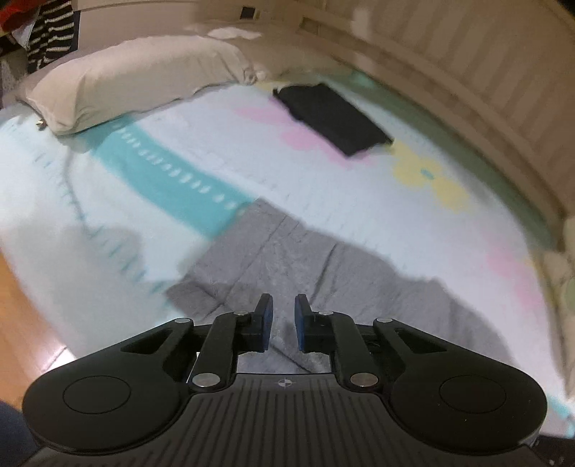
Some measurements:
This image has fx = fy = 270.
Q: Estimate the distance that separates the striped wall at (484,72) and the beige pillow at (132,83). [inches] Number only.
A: 44.9
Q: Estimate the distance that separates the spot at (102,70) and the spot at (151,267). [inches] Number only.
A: 13.3
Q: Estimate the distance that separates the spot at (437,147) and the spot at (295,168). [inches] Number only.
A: 24.8
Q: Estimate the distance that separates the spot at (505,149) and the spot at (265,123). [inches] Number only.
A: 40.3
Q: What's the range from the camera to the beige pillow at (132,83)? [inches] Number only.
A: 13.7
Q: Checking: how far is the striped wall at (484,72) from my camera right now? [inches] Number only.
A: 26.0
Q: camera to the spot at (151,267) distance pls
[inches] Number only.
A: 9.2
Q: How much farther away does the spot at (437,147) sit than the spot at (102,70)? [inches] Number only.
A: 18.5
